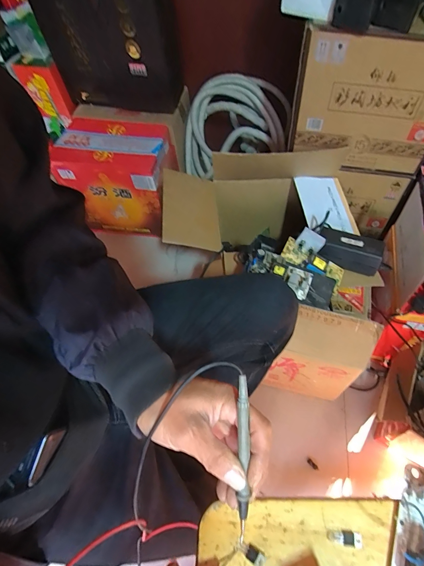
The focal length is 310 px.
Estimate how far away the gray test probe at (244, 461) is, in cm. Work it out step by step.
Opposite edges: (244, 374), (243, 543)
Actual span ~ 14.7 cm
Span in pixels = sqrt((244 - 243)**2 + (543 - 374)**2) = 169 px
Distance from the camera = focal length * actual span / span in pixels = 310 * 14.7 / 169 = 27.0 cm
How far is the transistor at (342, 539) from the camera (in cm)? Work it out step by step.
Opposite edges: (327, 534), (362, 541)
Actual span ~ 3.2 cm
Span in pixels = sqrt((362 - 327)**2 + (541 - 534)**2) = 36 px
Distance from the camera = focal length * actual span / span in pixels = 310 * 3.2 / 36 = 27.6 cm
